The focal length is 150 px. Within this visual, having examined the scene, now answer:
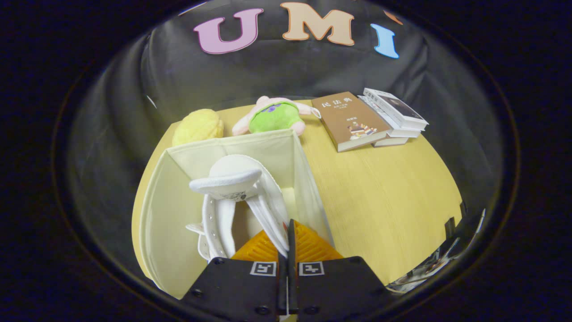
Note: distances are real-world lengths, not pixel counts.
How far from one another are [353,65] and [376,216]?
0.79 meters

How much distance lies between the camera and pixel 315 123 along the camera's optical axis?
472mm

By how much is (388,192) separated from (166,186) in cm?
47.3

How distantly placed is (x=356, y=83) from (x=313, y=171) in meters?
0.68

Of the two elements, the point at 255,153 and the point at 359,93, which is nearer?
the point at 255,153

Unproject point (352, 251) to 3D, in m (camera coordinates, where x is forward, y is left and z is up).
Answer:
(0.234, -0.131, -0.200)

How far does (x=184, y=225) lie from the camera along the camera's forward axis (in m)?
0.18

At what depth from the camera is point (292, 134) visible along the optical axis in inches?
7.50

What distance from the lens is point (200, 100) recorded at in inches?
23.38

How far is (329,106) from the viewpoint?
47.2cm

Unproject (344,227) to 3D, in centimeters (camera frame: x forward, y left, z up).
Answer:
(26.9, -11.7, -14.7)

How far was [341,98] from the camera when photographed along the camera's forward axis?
0.49m

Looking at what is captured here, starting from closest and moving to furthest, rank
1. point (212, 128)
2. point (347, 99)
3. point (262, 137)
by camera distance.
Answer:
1. point (262, 137)
2. point (212, 128)
3. point (347, 99)

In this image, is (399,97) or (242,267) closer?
(242,267)

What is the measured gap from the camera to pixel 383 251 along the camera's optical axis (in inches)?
8.57

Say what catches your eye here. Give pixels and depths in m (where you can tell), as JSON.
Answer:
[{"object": "open cream fabric storage box", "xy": [170, 210], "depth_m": 0.162}, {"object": "brown book", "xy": [349, 120], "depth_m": 0.401}, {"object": "white shoe", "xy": [232, 192]}, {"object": "yellow plush", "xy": [198, 126], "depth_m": 0.328}]

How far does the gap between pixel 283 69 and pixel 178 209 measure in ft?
2.42

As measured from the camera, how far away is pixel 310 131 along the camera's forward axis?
0.45 meters
